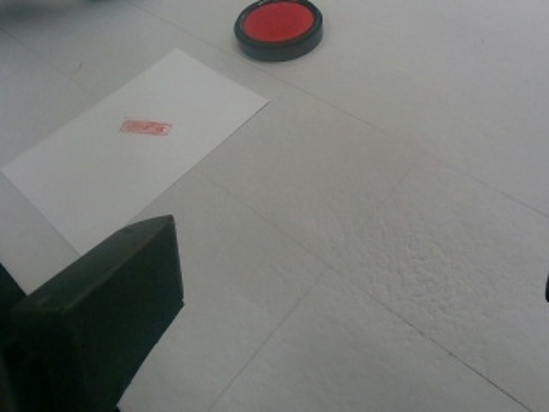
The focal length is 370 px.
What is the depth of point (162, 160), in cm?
23.6
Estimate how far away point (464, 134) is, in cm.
23.1
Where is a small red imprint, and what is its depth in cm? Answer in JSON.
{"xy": [132, 126], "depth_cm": 25.3}
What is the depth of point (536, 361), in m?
0.161
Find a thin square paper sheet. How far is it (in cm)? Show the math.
Position in the image: (103, 167)
Edge pixels: (41, 211), (228, 80)
Apparent span = sqrt((228 - 41)^2 + (211 - 80)^2) = 228 px
Real span ≈ 14.5 cm
Distance = focal length * real span / apparent span = 370 * 14.5 / 228 = 23.5 cm
